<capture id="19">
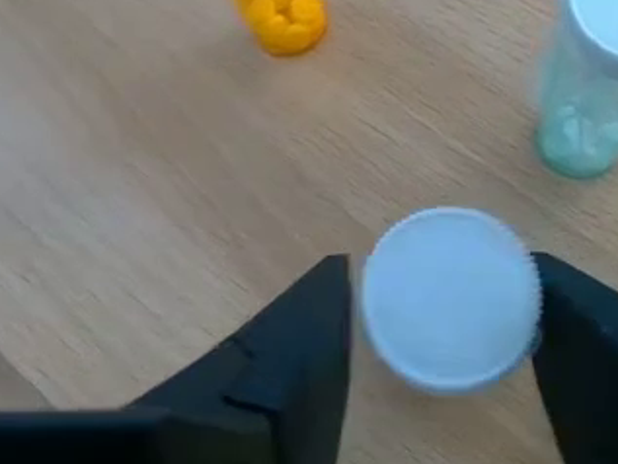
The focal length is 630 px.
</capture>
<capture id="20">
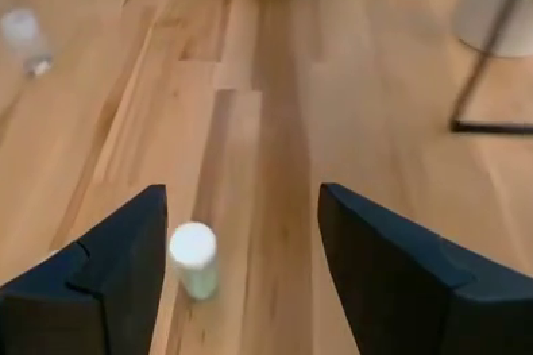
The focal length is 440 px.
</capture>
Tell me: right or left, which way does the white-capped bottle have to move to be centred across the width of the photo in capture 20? right
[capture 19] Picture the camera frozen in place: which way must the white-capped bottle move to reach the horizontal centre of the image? left
